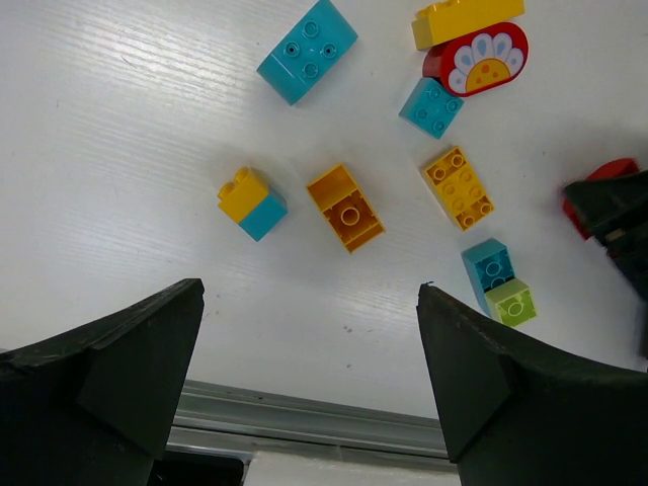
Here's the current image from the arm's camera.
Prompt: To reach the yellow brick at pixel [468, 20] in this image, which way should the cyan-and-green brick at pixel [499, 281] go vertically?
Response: up

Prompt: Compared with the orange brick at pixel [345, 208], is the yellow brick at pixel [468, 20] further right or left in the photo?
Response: right

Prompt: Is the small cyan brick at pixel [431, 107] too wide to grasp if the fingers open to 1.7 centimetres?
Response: yes

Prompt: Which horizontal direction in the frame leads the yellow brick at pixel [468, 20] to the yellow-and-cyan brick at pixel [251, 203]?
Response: left

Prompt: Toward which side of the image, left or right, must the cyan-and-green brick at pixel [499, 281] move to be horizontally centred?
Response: left

